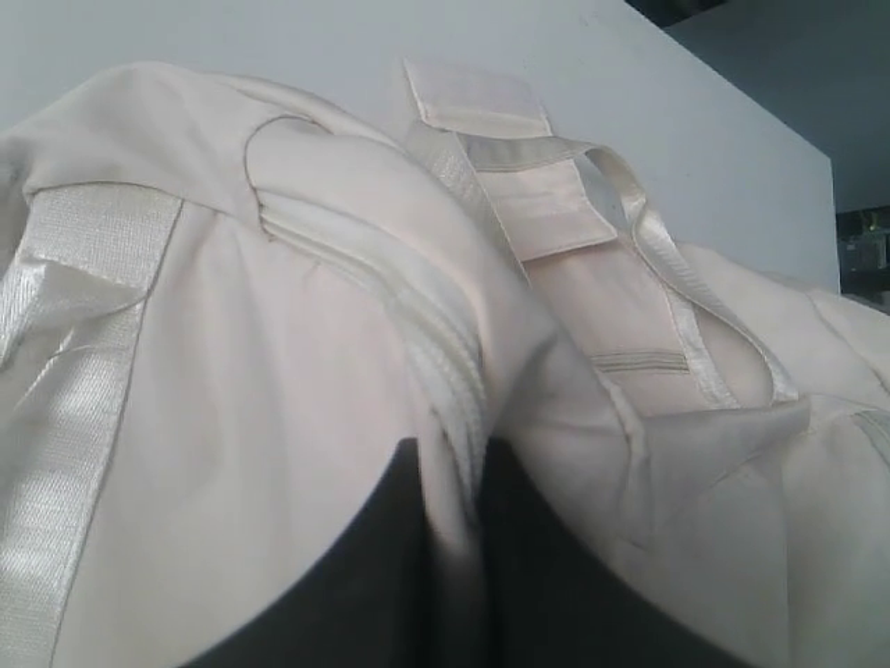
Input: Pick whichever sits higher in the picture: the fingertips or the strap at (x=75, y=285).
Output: the strap at (x=75, y=285)
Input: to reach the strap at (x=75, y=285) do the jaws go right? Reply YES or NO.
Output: NO
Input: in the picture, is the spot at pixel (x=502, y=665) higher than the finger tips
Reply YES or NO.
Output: NO
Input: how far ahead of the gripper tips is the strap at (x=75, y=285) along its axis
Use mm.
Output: 89mm
